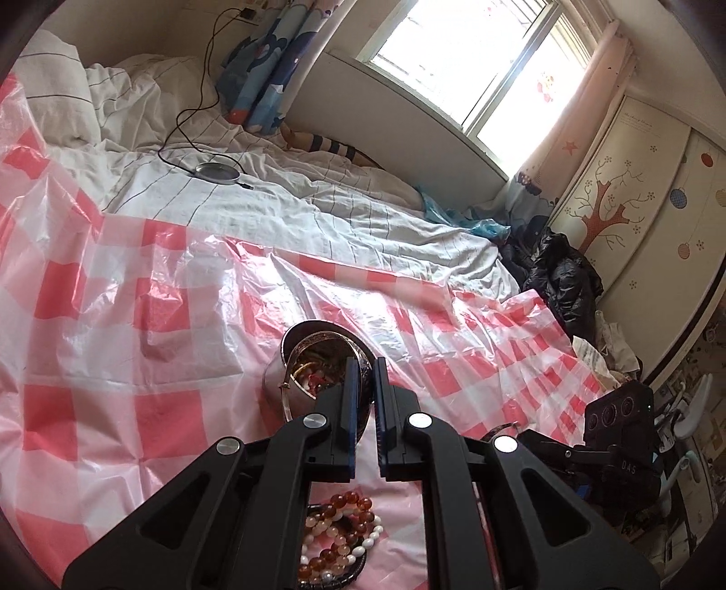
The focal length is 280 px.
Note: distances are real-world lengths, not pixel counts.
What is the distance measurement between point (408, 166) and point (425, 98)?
0.41 meters

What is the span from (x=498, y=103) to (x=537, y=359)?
1302 mm

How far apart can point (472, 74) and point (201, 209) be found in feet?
4.89

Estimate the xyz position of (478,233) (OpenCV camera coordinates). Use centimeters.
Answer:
(51.2, -27.1, 111.6)

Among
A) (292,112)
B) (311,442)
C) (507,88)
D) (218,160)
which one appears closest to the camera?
(311,442)

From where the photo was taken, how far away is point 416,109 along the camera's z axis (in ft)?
3.18

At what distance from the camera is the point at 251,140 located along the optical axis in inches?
26.13

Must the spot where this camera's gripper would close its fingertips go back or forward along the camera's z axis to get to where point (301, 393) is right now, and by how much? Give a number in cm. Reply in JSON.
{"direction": "forward", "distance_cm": 5.9}

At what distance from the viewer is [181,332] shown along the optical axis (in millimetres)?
204

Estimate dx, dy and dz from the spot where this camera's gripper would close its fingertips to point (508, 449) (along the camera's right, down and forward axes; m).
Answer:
(0.041, 0.008, -0.070)

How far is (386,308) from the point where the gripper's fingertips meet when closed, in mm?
298

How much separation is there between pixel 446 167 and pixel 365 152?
40.9 cm

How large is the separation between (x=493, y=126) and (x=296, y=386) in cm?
158.1

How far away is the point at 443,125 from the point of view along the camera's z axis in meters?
1.04

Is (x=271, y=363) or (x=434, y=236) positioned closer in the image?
(x=271, y=363)

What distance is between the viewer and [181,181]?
40.5 cm

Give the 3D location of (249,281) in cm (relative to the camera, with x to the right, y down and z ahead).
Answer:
(-12.8, -1.6, 30.6)

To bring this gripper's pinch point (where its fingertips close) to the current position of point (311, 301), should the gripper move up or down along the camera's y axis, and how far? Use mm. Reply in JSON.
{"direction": "up", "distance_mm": 28}

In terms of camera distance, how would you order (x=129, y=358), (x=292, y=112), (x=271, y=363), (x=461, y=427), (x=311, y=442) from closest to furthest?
(x=311, y=442) → (x=129, y=358) → (x=271, y=363) → (x=461, y=427) → (x=292, y=112)

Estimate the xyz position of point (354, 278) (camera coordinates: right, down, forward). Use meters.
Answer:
(-0.009, -0.026, 0.441)

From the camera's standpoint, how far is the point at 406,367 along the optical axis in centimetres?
33.1

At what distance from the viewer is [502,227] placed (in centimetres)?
116.7

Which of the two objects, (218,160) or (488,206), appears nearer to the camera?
(218,160)

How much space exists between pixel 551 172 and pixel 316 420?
161.2cm

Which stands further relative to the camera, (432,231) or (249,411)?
(432,231)

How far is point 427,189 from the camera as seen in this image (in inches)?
48.41

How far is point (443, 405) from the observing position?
31.8cm
